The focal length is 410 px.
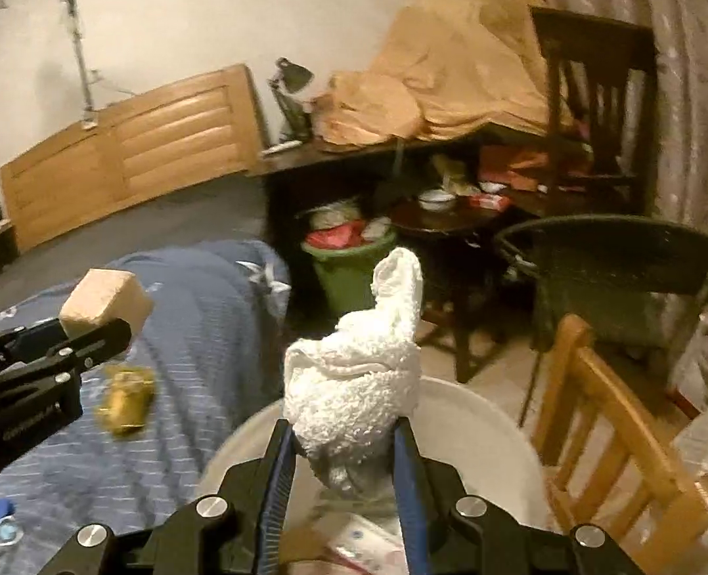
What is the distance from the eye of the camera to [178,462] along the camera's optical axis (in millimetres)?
314

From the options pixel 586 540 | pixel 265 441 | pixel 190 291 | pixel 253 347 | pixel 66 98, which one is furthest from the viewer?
pixel 66 98

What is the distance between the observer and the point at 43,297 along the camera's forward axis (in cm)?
91.9

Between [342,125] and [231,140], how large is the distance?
621 millimetres

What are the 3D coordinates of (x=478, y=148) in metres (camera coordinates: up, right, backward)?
(0.465, 0.408, -1.236)

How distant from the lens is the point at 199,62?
5.353ft

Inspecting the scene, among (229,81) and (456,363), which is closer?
(456,363)

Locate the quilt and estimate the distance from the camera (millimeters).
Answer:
(184,352), 483 millimeters

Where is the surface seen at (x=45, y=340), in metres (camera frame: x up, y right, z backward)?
(-0.026, -0.180, -0.185)

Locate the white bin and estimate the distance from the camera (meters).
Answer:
(480, 406), 0.296 meters

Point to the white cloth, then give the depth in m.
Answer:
(354,377), 0.126 m

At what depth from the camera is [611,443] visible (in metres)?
0.302

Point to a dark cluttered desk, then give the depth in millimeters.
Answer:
(409, 155), 1275 millimeters

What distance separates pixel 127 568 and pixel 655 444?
1.116 ft

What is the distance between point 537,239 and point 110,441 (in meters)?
0.658

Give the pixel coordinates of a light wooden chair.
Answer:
(612,432)

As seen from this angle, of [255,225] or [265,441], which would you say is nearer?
[265,441]

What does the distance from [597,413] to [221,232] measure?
995 millimetres

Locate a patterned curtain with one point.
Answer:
(670, 11)

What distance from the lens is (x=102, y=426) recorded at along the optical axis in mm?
371

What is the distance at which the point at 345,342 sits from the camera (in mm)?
133

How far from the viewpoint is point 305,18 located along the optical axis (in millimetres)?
1622

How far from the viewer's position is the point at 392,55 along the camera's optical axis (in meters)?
1.579
